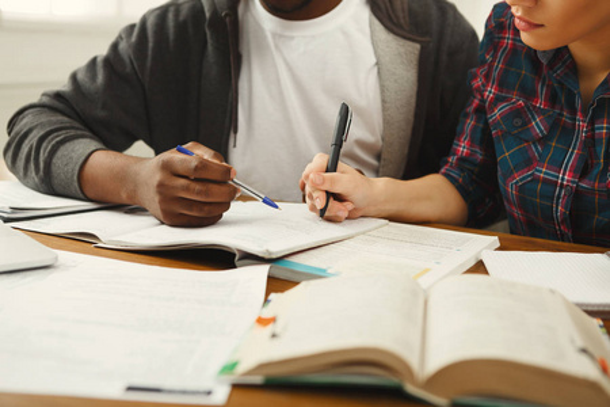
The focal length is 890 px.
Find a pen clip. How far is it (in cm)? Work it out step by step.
Location: (343, 124)
Opposite edges: (339, 144), (346, 103)
Apparent span = sqrt((346 - 339)**2 + (144 - 103)**2) = 42 px
Real span ~ 4.4 cm
Distance from the camera = focal length * real span / apparent span = 890 * 4.4 / 42 = 93.2 cm
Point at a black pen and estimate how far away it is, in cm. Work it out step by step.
Location: (338, 144)
Opposite edges: (321, 216), (346, 103)
Apparent span = sqrt((346 - 321)**2 + (216 - 103)**2) = 116 px
Real span ~ 12.3 cm
Distance from the camera = focal length * real span / apparent span = 890 * 12.3 / 116 = 94.4 cm
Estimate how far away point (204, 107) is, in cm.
120.0
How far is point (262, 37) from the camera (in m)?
1.20
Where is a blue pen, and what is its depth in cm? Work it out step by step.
Location: (239, 183)
Opposite edges: (176, 147), (281, 209)
Apparent span = sqrt((281 - 176)**2 + (209 - 147)**2) = 122 px
Real span ~ 12.5 cm
Distance from the camera = focal length * real span / apparent span = 890 * 12.5 / 122 = 91.2 cm
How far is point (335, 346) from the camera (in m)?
0.60
